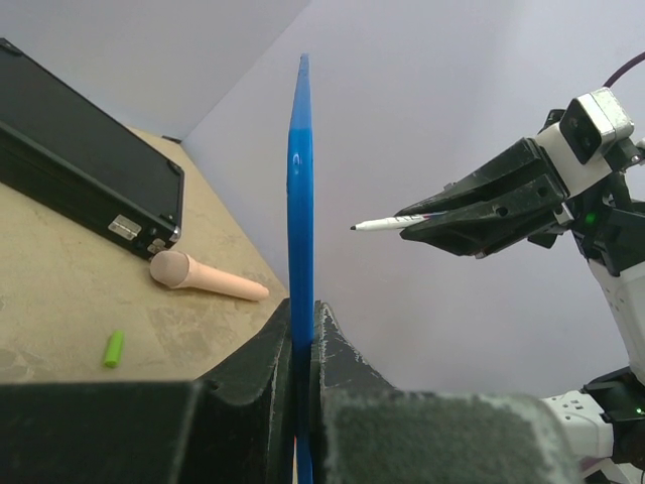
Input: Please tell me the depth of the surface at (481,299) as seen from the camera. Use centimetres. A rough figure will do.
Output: 76 cm.
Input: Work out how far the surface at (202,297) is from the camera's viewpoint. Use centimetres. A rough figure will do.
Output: 57 cm.
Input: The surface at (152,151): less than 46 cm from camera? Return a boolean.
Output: False
